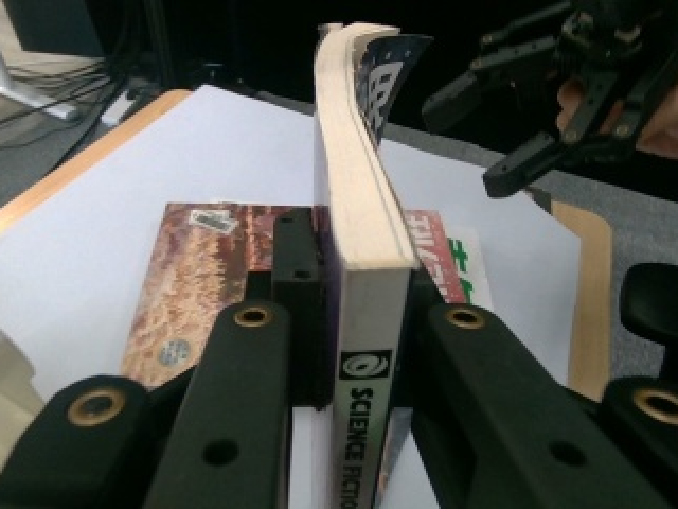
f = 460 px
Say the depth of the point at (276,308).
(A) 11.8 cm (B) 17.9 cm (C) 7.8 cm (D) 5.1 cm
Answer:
C
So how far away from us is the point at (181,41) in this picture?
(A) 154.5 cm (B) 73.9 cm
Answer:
A
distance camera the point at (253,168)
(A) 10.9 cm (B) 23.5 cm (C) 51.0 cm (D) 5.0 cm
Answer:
C
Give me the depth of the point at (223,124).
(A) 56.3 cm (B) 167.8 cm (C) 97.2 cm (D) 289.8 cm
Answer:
A
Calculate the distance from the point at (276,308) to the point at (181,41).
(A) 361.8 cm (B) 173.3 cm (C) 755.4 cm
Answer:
B
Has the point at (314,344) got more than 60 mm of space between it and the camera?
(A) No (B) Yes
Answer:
B
